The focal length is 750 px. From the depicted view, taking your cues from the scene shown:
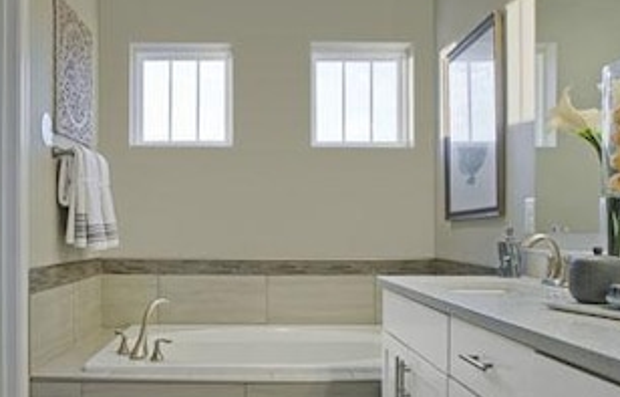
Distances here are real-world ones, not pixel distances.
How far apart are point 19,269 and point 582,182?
1.94 metres

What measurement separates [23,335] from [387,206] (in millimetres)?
2179

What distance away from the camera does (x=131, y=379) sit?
268cm

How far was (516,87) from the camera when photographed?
2.94 meters

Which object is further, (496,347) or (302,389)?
(302,389)

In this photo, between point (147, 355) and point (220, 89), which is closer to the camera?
point (147, 355)

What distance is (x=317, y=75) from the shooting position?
13.9 ft

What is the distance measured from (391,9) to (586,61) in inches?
79.0

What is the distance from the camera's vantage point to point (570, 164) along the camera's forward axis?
249 centimetres

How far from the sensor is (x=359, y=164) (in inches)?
164

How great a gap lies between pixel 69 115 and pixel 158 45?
0.93 metres

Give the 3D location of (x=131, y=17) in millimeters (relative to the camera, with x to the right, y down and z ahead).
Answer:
(-973, -977, 4063)

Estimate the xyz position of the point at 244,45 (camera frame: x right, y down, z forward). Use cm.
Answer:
(-37, -83, 413)

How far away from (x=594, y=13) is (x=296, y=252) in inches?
85.0

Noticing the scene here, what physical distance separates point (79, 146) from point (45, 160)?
0.29m

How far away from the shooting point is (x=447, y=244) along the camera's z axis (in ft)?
12.8

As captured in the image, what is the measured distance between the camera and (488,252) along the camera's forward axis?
3.31m

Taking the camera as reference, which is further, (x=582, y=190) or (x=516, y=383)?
(x=582, y=190)

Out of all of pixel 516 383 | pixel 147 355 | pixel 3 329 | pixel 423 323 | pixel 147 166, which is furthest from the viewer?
pixel 147 166

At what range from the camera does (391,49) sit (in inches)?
168

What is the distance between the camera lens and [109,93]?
4.03 metres

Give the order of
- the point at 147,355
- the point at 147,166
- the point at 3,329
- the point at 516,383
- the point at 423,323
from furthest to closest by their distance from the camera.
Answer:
the point at 147,166 → the point at 147,355 → the point at 3,329 → the point at 423,323 → the point at 516,383

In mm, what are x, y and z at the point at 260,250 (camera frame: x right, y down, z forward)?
(-275, 290, 4060)
